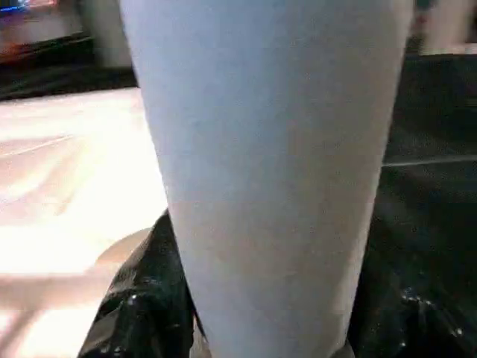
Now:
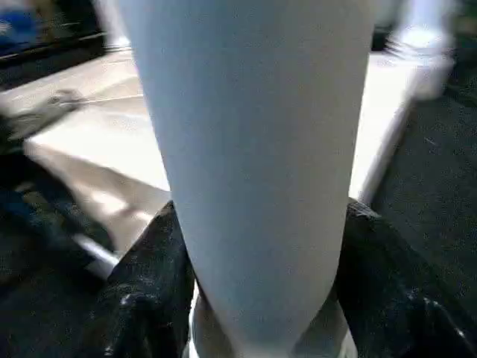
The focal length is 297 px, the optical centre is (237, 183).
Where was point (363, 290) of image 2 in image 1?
on the gripper
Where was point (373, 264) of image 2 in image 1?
on the gripper
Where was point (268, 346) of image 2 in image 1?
out of view
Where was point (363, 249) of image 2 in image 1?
on the gripper
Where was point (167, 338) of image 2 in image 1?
on the gripper
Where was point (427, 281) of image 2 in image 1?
on the gripper
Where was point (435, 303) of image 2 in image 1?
on the gripper
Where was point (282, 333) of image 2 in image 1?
out of view
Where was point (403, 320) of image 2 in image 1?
on the gripper
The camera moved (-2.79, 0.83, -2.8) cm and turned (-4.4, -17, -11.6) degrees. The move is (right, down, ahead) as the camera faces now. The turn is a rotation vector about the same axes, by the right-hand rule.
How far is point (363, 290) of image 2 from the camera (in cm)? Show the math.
Match in image 1: it moves with the camera, so can't triangulate
Depth: about 7.1 cm
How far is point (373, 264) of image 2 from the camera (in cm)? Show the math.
Match in image 1: it moves with the camera, so can't triangulate
Depth: about 6.8 cm
